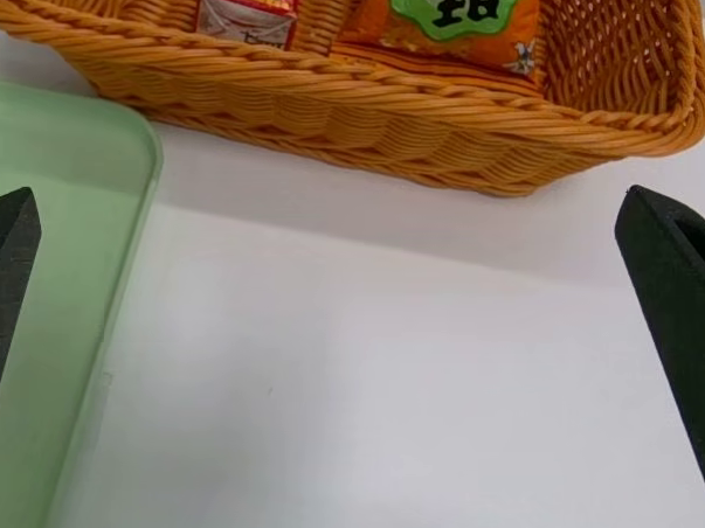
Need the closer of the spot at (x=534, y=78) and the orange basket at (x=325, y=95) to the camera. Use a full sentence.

Looking at the spot at (x=534, y=78) and the orange basket at (x=325, y=95), what sits nearer the lens is the orange basket at (x=325, y=95).

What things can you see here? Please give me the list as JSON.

["woven basket", "orange package with a green label", "red and white package", "light green tray", "white surface", "dark gripper jaws"]

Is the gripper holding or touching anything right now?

No, its jaws look empty.

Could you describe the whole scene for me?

A woven, orange-brown basket with a couple of colourful packages in it sits on a white surface, at the top of the view. A pale green tray lies on the left. Two dark gripper jaws reach in from the left and right edges, with bare white surface between them.

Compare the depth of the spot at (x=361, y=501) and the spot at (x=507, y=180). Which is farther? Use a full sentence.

When the spot at (x=361, y=501) and the spot at (x=507, y=180) are compared by camera distance, the farther is the spot at (x=507, y=180).

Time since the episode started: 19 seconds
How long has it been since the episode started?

19 seconds

